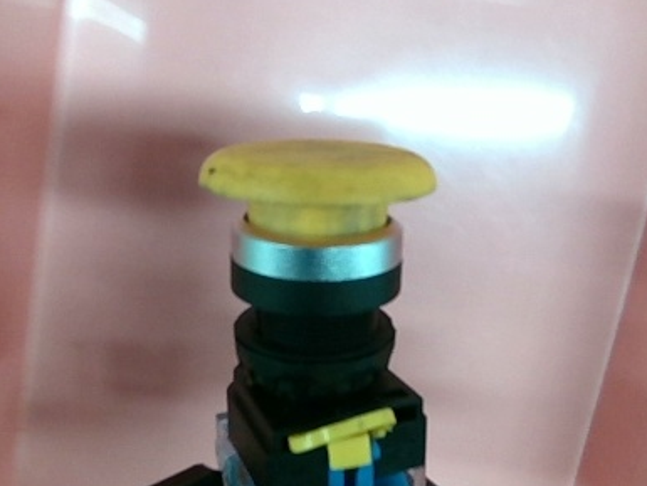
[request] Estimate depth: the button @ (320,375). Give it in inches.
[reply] Roughly 4.5 inches.
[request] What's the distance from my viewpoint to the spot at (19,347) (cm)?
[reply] Roughly 23.7 centimetres.
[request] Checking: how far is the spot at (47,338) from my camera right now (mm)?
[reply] Roughly 235 millimetres.
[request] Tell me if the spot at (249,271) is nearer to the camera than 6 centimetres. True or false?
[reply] False.
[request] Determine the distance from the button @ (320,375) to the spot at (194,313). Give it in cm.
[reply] Roughly 12.6 centimetres.
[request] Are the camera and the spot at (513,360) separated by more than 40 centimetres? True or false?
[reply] False.
